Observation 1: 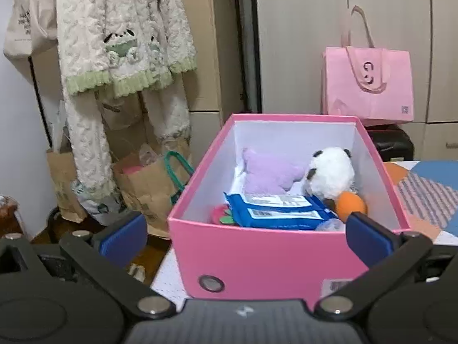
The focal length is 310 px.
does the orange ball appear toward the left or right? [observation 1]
right
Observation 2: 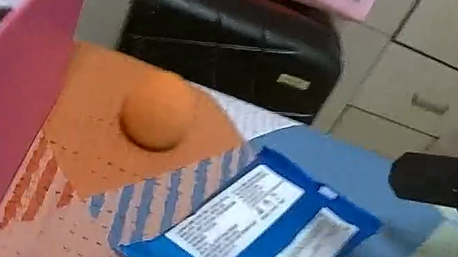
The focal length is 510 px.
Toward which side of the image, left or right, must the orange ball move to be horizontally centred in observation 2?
right
